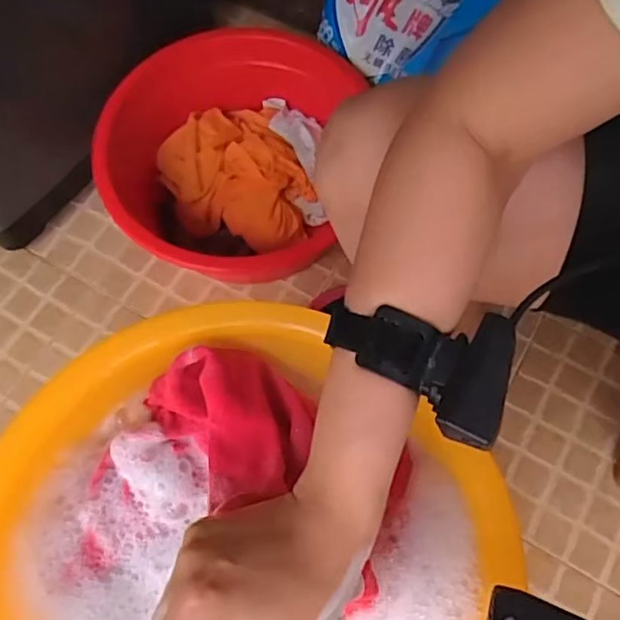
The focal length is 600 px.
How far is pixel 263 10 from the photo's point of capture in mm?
1227

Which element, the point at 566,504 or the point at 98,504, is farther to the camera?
the point at 566,504

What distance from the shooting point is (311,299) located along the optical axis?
37.02 inches

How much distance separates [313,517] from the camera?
316 mm

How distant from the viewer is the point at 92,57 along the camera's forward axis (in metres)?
1.09

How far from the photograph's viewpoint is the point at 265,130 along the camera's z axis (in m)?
0.98

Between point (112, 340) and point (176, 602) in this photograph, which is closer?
point (176, 602)

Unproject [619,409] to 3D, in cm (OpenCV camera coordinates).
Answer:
(44.1, 14.1, 85.5)

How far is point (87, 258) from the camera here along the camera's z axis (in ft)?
3.13

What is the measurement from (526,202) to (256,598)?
0.992 ft

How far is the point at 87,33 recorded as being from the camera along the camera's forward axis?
1.07 metres

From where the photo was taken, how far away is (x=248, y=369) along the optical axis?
19.06 inches

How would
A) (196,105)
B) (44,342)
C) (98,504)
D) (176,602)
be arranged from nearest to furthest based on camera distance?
(176,602) < (98,504) < (44,342) < (196,105)

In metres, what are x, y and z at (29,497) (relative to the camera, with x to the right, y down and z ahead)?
(-0.214, 0.143, 0.458)

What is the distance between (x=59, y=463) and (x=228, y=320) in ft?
0.57

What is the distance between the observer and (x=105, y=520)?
46.8 cm

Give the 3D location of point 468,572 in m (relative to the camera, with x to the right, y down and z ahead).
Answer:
(0.114, 0.188, 0.430)

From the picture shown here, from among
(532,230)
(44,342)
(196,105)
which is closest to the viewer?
(532,230)

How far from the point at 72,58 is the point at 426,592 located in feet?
3.34

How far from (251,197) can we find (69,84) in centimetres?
42.5

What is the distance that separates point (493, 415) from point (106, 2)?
1050 mm

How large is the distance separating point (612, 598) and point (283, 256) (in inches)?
24.07

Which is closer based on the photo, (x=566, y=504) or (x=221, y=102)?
(x=566, y=504)
